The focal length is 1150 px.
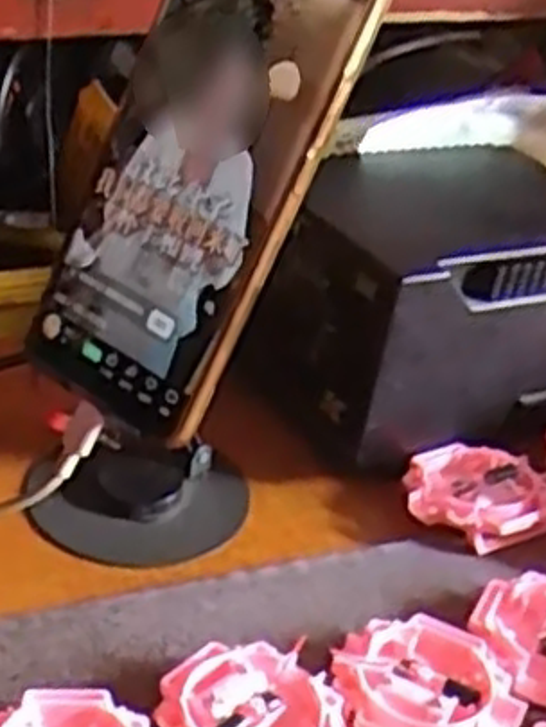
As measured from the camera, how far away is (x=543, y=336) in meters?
0.451

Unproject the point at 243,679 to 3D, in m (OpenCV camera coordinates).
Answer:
(-0.009, 0.093, 0.329)

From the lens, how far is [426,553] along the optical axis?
41.2 centimetres

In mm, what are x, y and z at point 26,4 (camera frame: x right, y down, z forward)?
(-96, -137, 455)

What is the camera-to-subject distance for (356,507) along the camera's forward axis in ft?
1.426

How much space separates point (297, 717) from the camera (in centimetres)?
32.2

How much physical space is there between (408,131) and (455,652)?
257mm

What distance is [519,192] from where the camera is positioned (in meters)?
0.597

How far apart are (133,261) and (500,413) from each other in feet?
0.560

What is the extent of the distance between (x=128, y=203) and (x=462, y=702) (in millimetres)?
189

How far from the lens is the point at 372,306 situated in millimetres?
423

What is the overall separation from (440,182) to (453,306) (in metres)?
0.157

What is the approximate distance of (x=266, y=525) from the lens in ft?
1.389

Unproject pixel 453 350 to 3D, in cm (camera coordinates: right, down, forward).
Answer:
(6.5, -0.4, 42.7)

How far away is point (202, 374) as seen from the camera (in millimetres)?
356

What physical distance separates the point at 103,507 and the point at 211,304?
0.327ft

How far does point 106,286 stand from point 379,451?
0.126m

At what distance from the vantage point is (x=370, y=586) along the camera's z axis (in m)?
0.392
